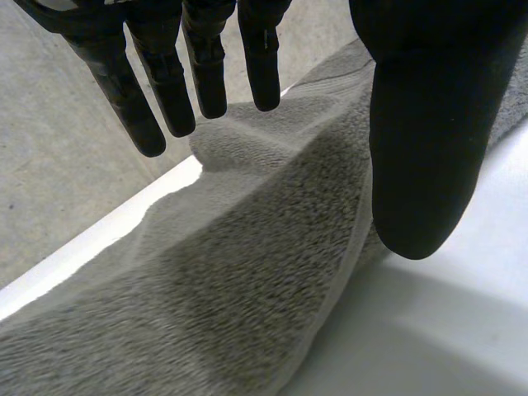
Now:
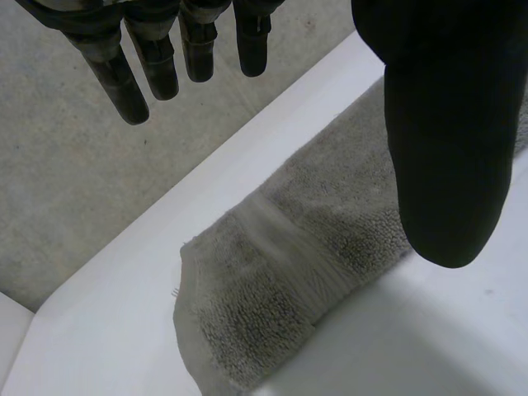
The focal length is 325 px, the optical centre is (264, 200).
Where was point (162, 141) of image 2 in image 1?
[35, 207]
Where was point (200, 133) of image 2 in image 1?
[85, 199]
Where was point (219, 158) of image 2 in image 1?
[99, 229]
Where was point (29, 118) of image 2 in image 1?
out of view
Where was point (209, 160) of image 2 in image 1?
[91, 229]
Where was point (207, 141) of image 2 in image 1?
[92, 208]
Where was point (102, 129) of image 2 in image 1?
out of view
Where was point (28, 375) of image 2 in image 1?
out of view
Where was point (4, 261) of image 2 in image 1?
out of view
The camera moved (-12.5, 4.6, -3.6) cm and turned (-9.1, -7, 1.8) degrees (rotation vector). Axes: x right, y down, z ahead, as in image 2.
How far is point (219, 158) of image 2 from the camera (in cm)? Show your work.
Match in image 1: (99, 229)
Lens distortion: small
With the camera's turn undone = (99, 229) rotated by (9.1, 7, -1.8) degrees = (147, 181)
Disparity in x = 147 − 219 = -72 px
Pixels from centre = 147 − 264 = -117 px
Depth = (focal length × move right − pixels from centre × move ahead) ÷ disparity = (325 × (-12.5) − (-117) × (-3.6)) ÷ (-72) = (-4062.5 − 421.2) ÷ (-72) = -4483.7 ÷ (-72) = 62.3 cm
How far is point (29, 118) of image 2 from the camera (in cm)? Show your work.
Match in image 1: out of view, so can't triangulate
Depth by eye ≈ 52.7 cm
